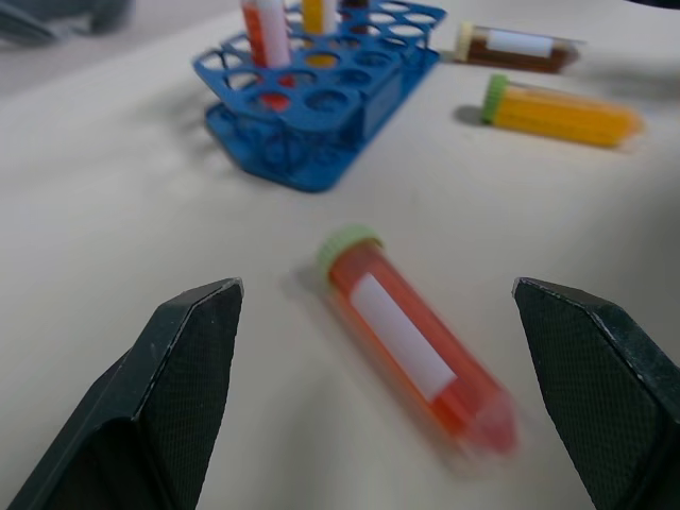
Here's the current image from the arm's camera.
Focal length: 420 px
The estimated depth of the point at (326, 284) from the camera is 0.20 m.
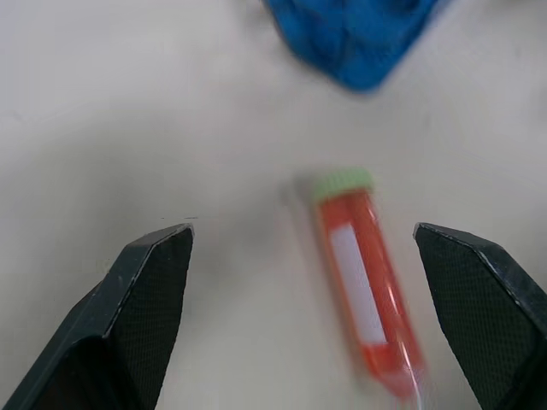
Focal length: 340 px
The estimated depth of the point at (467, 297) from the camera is 0.07 m.
